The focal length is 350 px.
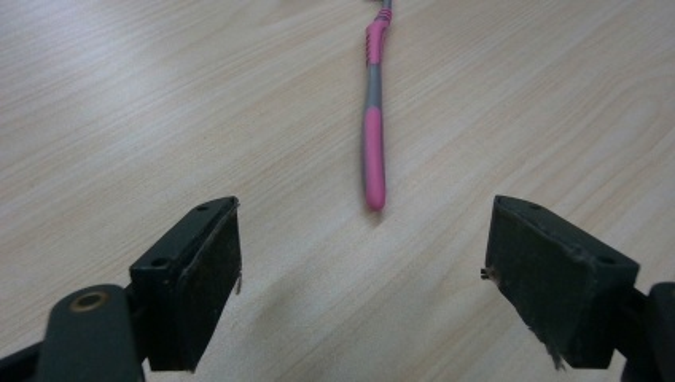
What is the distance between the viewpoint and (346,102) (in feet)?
0.561

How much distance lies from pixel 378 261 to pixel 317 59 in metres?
0.118

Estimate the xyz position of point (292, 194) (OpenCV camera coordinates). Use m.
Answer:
(-0.019, 0.002, 0.144)

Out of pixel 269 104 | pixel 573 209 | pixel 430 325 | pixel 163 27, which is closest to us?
pixel 430 325

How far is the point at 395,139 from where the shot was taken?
0.158m

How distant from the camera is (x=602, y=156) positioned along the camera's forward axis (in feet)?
0.496

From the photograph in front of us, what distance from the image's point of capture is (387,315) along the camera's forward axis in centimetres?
11.8

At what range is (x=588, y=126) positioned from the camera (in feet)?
0.525

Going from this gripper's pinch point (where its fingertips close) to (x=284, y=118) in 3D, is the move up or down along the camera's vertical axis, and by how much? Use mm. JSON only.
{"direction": "up", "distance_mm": 42}

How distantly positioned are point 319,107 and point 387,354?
0.113 meters

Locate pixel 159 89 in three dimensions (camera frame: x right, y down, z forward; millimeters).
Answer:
(-92, -53, 179)

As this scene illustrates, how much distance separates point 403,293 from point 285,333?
43 mm

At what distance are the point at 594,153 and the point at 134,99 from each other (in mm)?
221

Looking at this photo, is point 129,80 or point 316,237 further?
point 129,80

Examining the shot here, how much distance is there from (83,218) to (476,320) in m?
0.157

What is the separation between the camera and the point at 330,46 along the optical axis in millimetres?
194

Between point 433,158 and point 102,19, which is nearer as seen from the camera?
point 433,158

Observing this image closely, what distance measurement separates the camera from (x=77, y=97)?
177 mm

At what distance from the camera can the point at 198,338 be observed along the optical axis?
2.81 inches

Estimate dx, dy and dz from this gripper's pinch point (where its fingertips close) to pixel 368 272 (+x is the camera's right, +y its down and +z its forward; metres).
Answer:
(0.002, 0.022, 0.013)

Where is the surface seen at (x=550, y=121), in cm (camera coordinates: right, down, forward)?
(10.0, -3.3, 16.2)

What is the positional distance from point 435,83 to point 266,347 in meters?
0.145

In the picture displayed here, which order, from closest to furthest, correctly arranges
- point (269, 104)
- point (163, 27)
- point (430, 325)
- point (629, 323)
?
point (629, 323), point (430, 325), point (269, 104), point (163, 27)

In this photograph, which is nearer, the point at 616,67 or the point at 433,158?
the point at 433,158

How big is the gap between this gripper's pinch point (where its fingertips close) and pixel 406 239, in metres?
0.028

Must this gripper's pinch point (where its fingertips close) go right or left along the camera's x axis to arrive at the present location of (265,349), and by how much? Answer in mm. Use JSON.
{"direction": "left", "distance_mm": 33}

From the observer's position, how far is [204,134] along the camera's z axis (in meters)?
0.162
